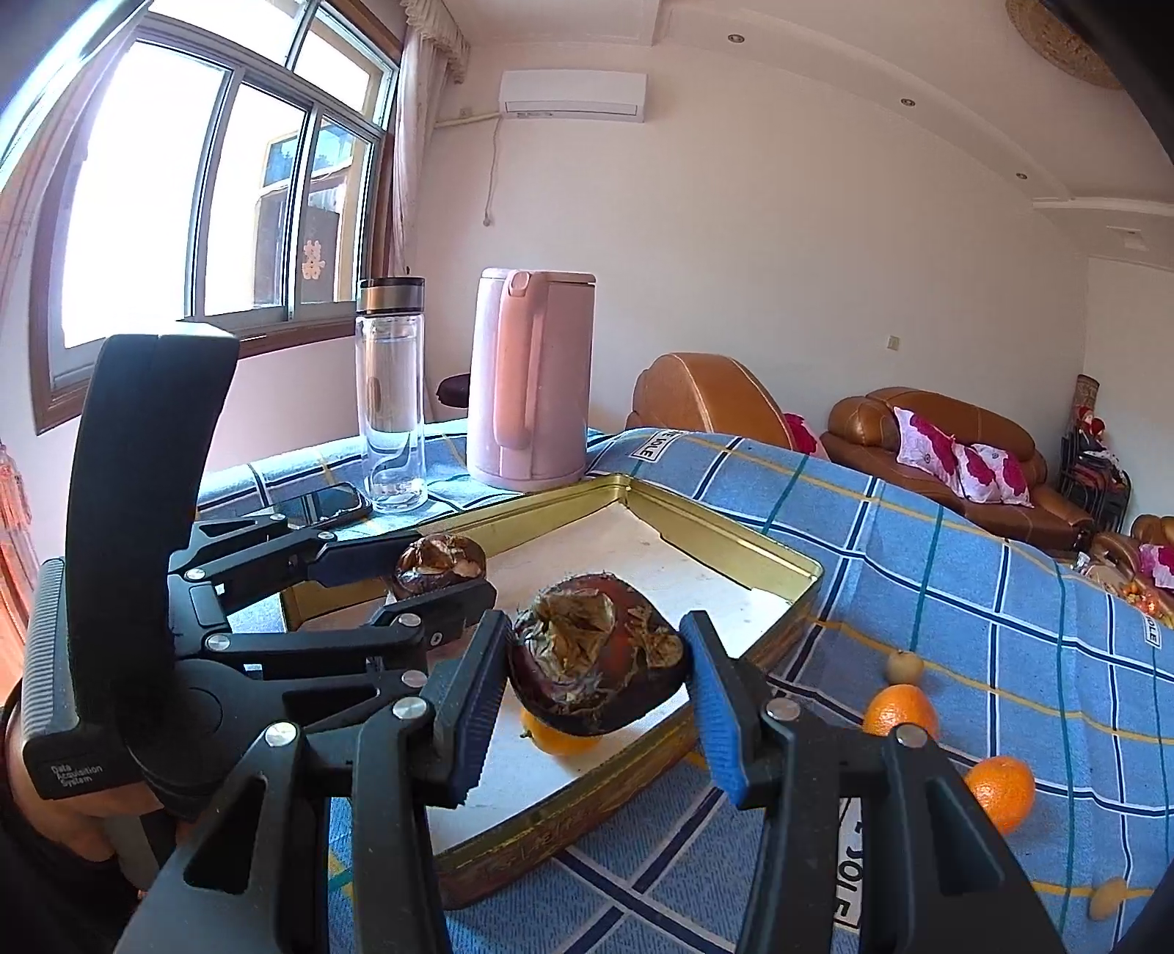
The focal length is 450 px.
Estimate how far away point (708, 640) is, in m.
0.100
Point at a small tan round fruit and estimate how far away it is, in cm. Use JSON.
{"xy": [902, 667], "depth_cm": 22.1}
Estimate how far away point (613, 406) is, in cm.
254.5
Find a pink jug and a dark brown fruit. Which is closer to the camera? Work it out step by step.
Pink jug: pixel (532, 336), depth ≈ 36.1 cm
Dark brown fruit: pixel (596, 657), depth ≈ 9.8 cm
Depths: 9.8 < 36.1
Answer: dark brown fruit
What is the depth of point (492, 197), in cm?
204.6
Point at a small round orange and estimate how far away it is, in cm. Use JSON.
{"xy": [899, 704], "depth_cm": 17.0}
